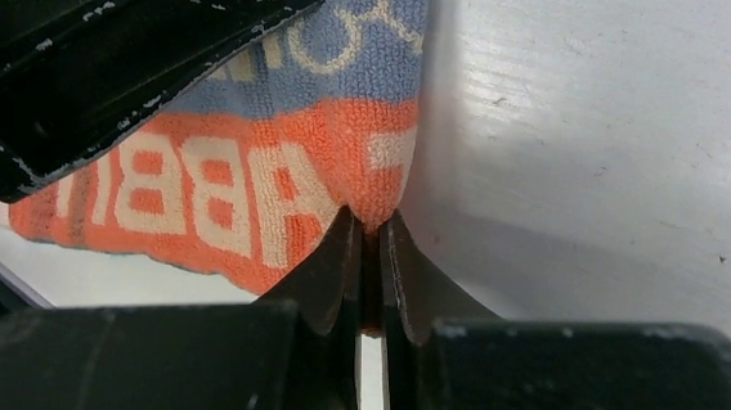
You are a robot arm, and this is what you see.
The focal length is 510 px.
Query: Work out how far the gripper fingertips are from the patterned towel at <233, 183>. Report lengths in mm.
Result: 50
